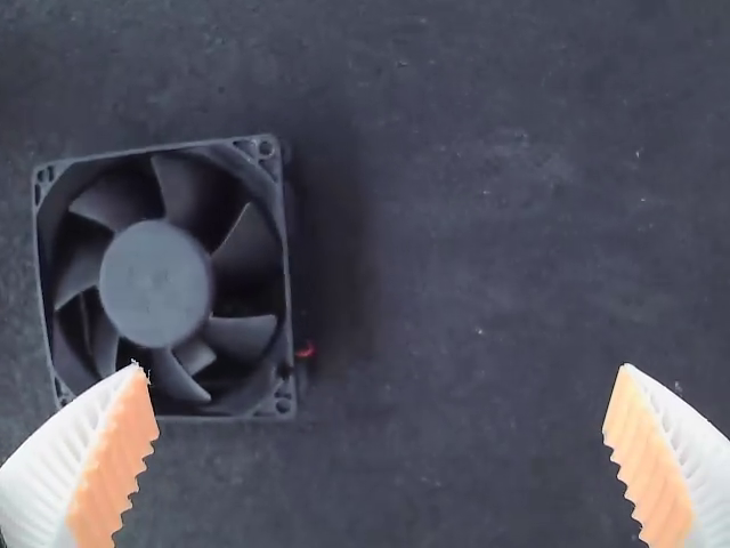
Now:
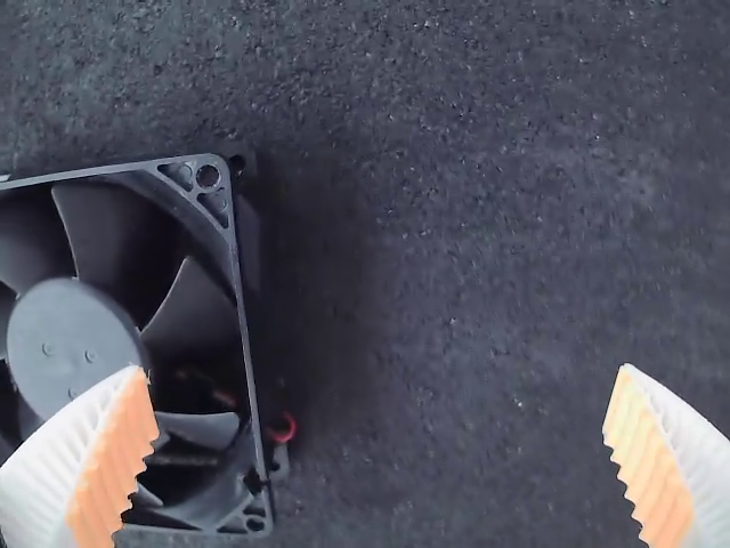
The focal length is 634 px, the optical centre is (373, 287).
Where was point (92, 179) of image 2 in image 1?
[183, 151]
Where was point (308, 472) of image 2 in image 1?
[321, 392]
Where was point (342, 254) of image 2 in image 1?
[348, 218]
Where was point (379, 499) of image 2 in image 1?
[375, 416]
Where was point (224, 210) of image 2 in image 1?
[275, 171]
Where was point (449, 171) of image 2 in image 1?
[421, 160]
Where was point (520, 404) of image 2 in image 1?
[480, 332]
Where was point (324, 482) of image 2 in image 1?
[333, 401]
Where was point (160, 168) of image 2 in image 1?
[234, 143]
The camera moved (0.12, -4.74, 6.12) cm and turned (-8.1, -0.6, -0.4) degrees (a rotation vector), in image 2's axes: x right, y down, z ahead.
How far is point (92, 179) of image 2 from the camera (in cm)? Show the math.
Match in image 1: (183, 151)
Lens distortion: too large to triangulate
Depth by eye ~ 12.2 cm
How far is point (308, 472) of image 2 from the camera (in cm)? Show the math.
Match in image 1: (321, 392)
Lens distortion: too large to triangulate
Depth by eye ~ 17.4 cm
